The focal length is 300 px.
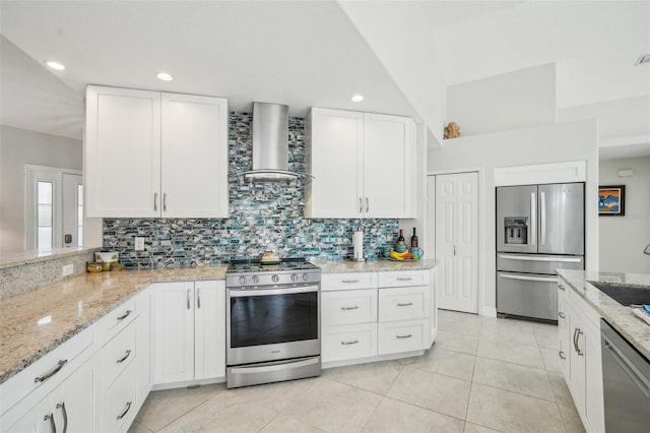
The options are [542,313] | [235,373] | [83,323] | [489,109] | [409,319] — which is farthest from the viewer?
[489,109]

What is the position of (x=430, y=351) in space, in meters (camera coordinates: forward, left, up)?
(2.99, -1.06, -1.35)

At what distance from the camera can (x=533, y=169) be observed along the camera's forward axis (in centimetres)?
381

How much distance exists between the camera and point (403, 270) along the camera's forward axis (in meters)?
2.78

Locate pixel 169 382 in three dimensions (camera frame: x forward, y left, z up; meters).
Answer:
(2.24, 1.17, -1.25)

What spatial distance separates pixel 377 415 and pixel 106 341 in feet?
5.60

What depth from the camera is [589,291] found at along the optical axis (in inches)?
69.4

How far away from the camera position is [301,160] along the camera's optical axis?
3.20 metres

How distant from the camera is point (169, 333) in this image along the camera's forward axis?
87.5 inches

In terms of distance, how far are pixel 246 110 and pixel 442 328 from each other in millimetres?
3339

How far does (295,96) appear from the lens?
268 cm

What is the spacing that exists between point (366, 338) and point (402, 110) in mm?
2252

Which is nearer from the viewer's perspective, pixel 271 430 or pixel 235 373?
pixel 271 430

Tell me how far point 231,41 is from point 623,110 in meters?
6.23

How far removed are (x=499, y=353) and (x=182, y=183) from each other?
3.41 m

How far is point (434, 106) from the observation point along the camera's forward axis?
12.7ft

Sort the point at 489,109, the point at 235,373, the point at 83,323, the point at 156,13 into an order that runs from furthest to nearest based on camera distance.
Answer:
the point at 489,109, the point at 235,373, the point at 156,13, the point at 83,323

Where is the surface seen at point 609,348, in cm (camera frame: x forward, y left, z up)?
(134, -129, -59)

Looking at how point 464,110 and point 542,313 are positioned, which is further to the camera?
point 464,110

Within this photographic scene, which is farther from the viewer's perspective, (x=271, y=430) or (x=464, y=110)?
(x=464, y=110)

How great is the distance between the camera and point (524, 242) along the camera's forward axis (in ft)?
12.6

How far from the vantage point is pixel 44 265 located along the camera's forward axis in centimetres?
198

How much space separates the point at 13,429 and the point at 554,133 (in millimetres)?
4971
